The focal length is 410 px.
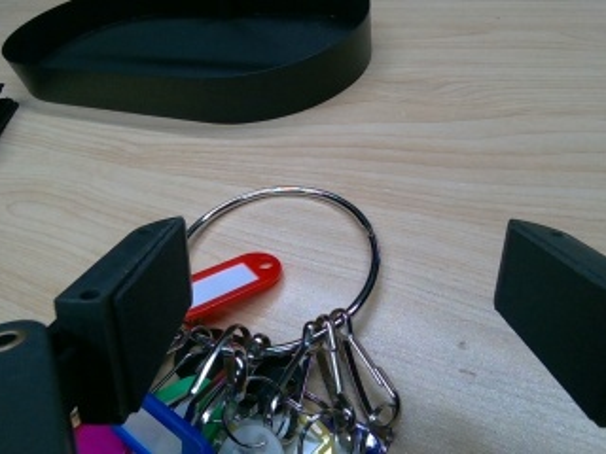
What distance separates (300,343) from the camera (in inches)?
5.18

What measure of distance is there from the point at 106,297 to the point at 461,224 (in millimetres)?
138

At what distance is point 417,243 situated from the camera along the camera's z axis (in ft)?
0.53

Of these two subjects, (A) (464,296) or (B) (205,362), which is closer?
(B) (205,362)

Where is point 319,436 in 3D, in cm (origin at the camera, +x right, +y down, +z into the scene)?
(0.4, 5.7, 11.1)

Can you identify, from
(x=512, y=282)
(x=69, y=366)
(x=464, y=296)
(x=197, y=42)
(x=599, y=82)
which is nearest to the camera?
(x=69, y=366)

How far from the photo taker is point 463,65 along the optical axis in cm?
24.9

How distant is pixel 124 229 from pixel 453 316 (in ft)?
0.49

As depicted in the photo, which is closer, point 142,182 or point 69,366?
point 69,366

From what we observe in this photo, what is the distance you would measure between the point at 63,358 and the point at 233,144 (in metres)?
0.18

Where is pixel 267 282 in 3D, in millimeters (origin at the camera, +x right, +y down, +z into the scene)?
(-13, 21, 155)

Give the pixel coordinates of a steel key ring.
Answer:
[288, 258]

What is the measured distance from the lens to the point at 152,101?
254 mm

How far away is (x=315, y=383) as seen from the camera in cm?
12.9

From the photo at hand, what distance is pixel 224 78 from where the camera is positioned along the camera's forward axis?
221 mm

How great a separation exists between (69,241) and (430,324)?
0.550 feet

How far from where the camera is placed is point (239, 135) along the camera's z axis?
0.769ft

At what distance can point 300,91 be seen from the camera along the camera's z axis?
23.2cm
